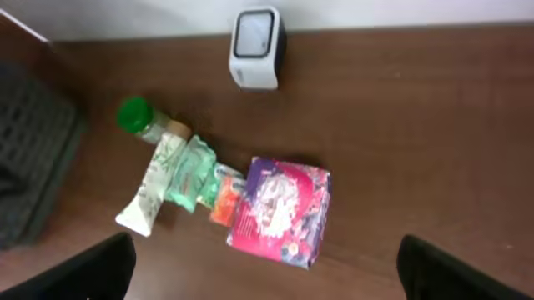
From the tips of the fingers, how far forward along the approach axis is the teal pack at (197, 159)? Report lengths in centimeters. 34.0
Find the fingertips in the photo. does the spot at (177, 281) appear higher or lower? lower
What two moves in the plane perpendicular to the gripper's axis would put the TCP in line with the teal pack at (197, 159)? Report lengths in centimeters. left by 11.7, down by 13.7
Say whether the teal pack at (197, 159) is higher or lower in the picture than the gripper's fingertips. higher
